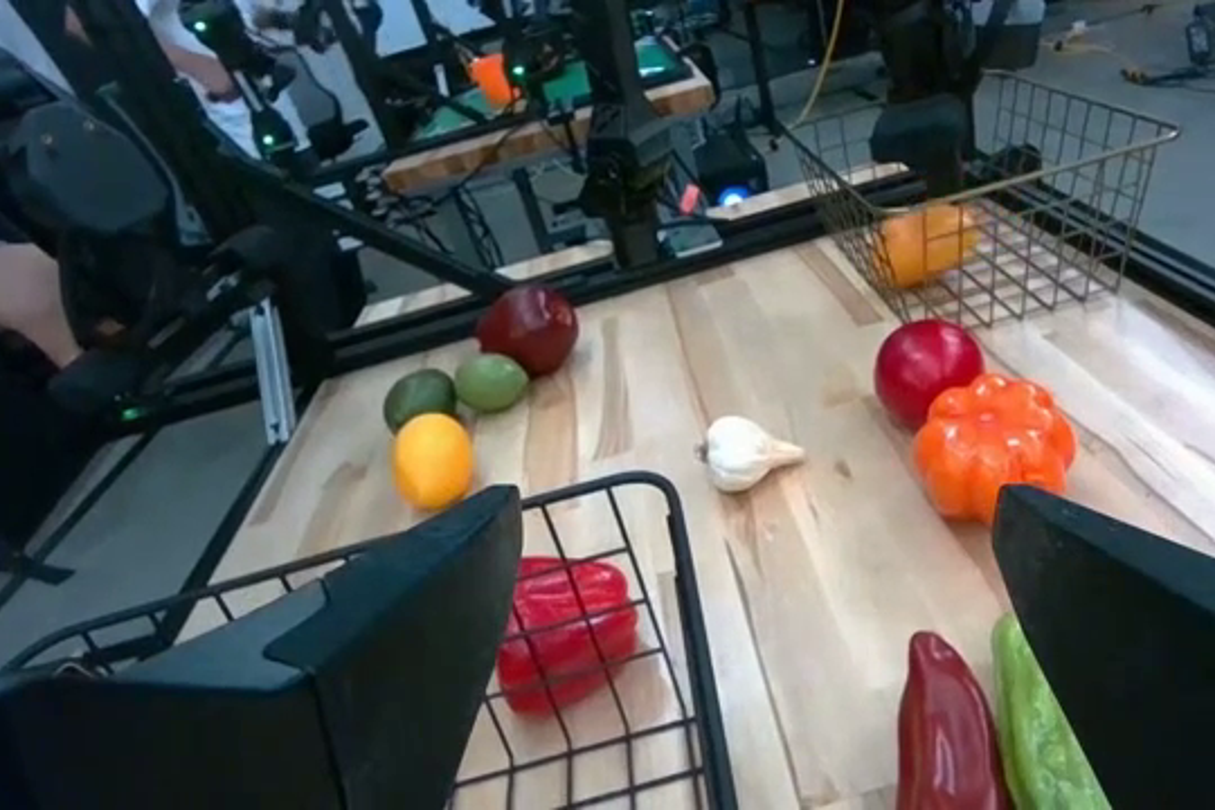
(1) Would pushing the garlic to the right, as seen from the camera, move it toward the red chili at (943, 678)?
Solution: yes
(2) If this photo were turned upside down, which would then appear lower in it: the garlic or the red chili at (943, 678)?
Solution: the garlic
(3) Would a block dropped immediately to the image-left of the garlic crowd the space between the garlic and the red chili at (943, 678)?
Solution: no
